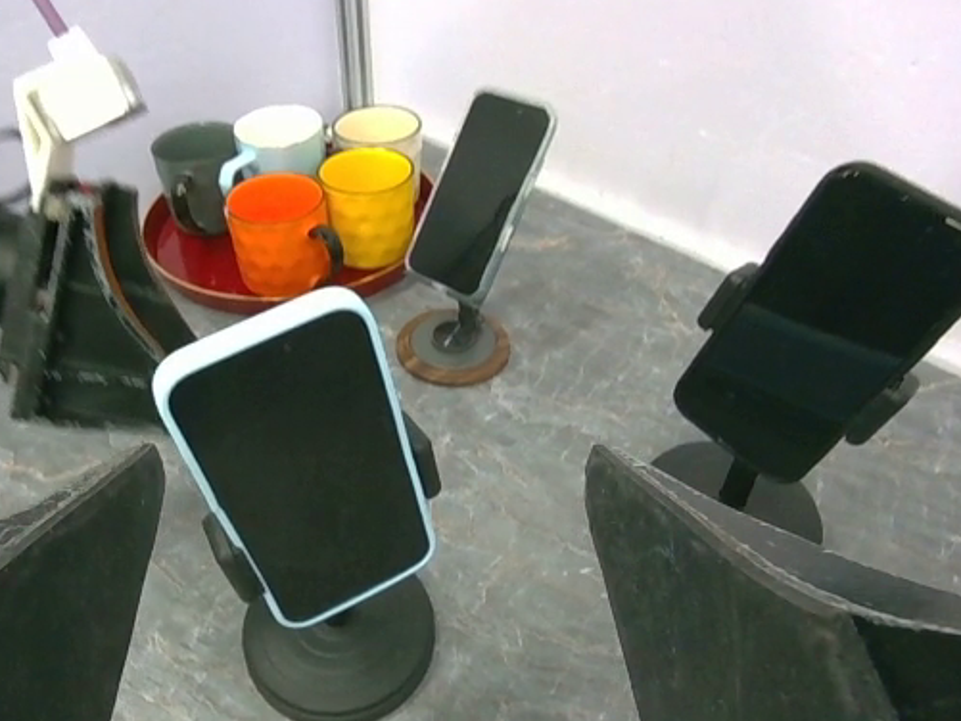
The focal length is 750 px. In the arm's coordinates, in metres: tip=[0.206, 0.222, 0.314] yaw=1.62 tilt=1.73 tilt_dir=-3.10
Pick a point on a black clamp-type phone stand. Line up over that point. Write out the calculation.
Black clamp-type phone stand: at (340, 674)
Going straight down, the gripper lands: below the picture
Offset right in the picture ≈ -0.034 m
Offset up in the picture ≈ 0.101 m
Picture right, in the arm's axes = (cos(yaw), sin(yaw)) = (cos(1.62), sin(1.62)) = (-0.049, 0.999)
Picture up, in the arm's axes = (-sin(yaw), cos(yaw)) = (-0.999, -0.049)
Move = offset right · picture right + offset up · picture up = -0.034 · (-0.049, 0.999) + 0.101 · (-0.999, -0.049) = (-0.099, -0.039) m
Goal = tip + move = (0.206, 0.222) + (-0.099, -0.039) = (0.107, 0.183) m
Length of the move = √((-0.099)² + (-0.039)²) = 0.106 m
Lined up to begin with (within 0.02 m)? 0.106 ≥ 0.02, so no
